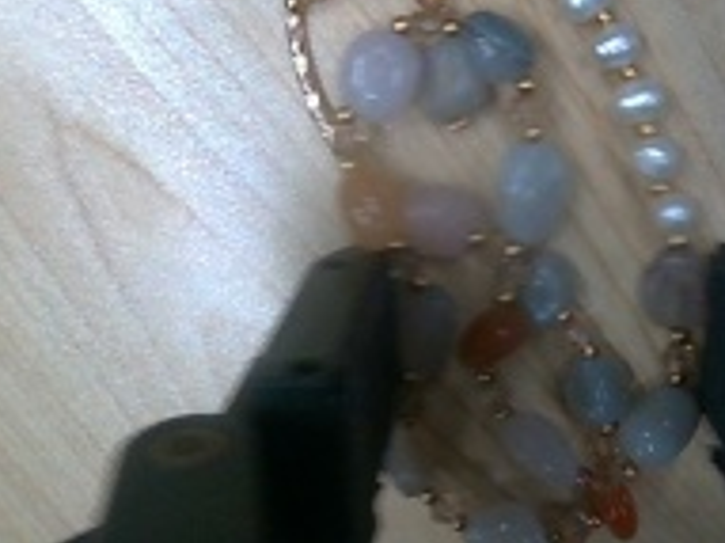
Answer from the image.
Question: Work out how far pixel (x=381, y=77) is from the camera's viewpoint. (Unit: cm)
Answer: 10.2

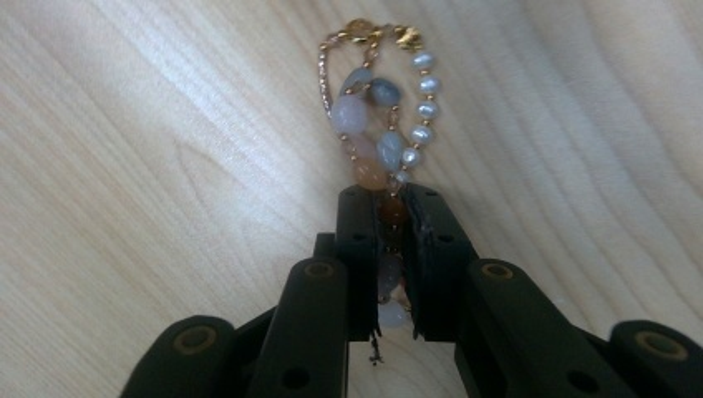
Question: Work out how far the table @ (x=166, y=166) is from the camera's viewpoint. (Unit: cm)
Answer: 11.2

